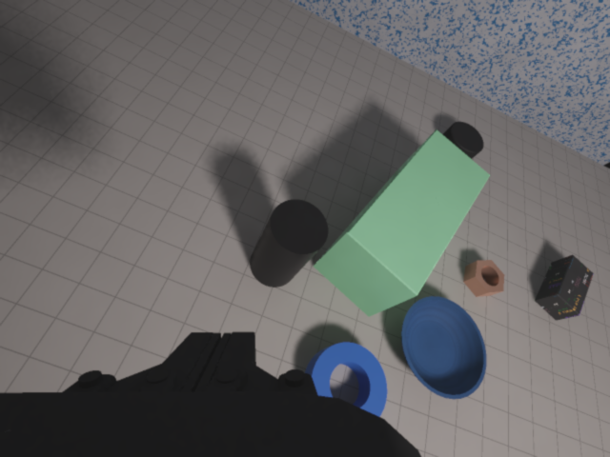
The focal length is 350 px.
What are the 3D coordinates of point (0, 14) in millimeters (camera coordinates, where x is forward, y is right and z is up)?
(316, -274, 193)

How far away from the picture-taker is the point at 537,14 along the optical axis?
51.4cm

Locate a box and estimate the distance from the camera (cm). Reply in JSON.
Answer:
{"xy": [564, 288], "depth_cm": 35.1}

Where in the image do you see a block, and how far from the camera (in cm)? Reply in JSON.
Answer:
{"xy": [404, 228], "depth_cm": 26.0}

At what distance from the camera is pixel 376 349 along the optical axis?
0.291 m

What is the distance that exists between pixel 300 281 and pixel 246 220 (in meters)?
0.070

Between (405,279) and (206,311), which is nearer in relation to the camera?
(405,279)

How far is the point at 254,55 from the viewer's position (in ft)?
1.294

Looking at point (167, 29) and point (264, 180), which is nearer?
point (264, 180)

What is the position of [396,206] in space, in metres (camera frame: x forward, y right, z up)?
(0.267, 0.070, 0.017)

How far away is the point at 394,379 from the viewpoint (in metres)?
0.285

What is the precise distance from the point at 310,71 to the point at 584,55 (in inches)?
17.71

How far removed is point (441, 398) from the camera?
29.0 centimetres

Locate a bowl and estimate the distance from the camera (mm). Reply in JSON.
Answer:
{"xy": [443, 347], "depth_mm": 306}

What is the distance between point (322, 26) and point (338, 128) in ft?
0.552

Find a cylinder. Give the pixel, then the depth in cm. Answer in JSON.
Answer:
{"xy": [288, 242], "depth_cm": 22.2}

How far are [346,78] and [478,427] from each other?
0.384 m

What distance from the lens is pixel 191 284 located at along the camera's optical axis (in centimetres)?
26.7

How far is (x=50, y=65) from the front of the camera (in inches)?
12.21

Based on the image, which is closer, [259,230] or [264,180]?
[259,230]

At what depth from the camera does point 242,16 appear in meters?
0.416

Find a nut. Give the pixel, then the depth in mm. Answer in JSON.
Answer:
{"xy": [488, 274], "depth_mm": 354}
